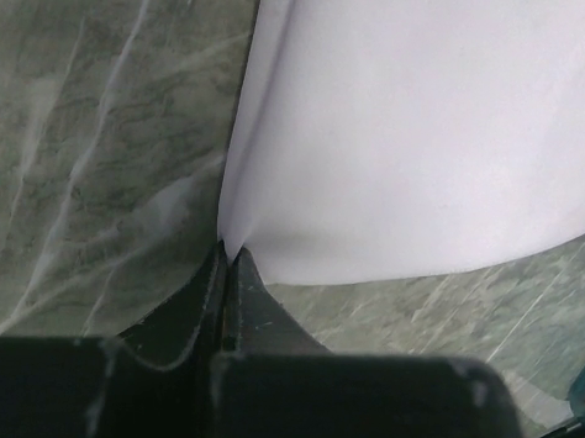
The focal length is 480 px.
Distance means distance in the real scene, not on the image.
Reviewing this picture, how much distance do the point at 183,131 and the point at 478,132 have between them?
105 mm

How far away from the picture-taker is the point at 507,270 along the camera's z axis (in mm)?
263

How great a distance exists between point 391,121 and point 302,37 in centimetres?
4.3

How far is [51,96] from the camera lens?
0.335ft

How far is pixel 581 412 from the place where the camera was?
47.5 centimetres

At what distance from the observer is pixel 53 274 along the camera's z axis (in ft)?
0.410

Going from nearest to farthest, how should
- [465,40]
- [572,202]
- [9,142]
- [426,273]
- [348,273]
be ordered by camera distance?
[9,142] < [465,40] < [348,273] < [426,273] < [572,202]

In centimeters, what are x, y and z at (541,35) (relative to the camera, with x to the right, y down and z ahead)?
(8.1, -6.1, 16.3)

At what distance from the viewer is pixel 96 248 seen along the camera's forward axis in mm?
128

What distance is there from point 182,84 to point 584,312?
0.355 m

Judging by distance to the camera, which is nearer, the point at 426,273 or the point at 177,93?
the point at 177,93

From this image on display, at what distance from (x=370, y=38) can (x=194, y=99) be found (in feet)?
0.170

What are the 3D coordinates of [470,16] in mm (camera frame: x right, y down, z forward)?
(53, -60, 145)

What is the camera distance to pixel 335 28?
0.415 ft

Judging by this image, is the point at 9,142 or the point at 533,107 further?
the point at 533,107

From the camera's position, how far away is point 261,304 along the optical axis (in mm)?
98

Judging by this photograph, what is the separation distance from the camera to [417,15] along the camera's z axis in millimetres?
137

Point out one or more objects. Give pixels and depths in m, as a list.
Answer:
- white t-shirt (451,86): 0.156 m
